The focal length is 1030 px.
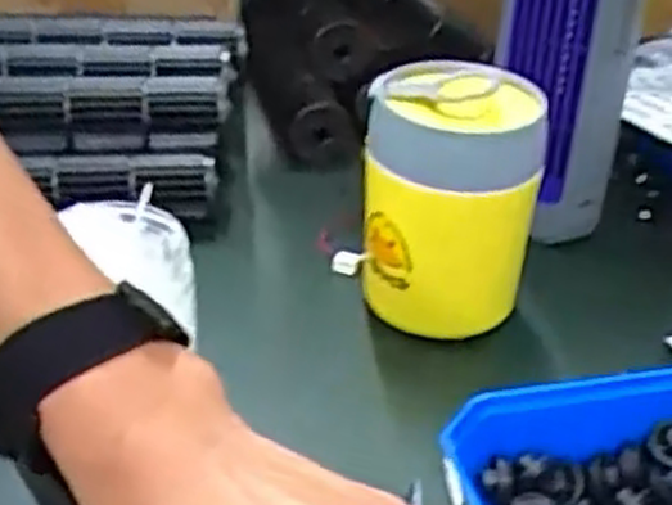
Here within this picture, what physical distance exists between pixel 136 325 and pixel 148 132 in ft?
1.120

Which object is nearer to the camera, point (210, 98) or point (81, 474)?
point (81, 474)

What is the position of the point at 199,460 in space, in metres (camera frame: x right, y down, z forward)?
(-0.040, 0.061, 0.303)

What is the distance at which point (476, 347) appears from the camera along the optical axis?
1.914 ft

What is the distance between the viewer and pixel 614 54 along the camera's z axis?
23.90 inches

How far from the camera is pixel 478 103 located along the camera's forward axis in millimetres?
537

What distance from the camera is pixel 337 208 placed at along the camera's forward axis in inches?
27.98

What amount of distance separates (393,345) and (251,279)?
10.7cm

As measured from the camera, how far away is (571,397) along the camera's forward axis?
0.441 meters

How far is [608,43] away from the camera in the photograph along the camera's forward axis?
0.605 m

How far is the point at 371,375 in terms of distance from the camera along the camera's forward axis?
1.956ft

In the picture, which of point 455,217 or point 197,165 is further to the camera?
point 197,165

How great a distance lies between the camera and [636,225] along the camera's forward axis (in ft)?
2.337

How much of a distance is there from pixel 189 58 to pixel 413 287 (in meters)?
0.238

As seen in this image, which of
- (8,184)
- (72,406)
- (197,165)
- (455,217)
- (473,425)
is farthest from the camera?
(197,165)

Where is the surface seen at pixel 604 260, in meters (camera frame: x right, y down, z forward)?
(0.182, 0.005, 0.684)

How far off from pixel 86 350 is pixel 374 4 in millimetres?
638

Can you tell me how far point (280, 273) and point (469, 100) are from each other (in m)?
0.180

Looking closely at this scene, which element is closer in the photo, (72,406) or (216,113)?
(72,406)

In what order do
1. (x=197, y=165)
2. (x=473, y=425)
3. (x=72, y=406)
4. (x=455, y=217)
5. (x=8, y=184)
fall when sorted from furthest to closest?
(x=197, y=165)
(x=455, y=217)
(x=473, y=425)
(x=8, y=184)
(x=72, y=406)

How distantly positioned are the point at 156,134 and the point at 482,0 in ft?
1.805

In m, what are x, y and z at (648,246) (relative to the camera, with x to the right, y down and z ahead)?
(0.218, -0.005, 0.704)

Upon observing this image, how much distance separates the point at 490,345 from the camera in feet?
1.920
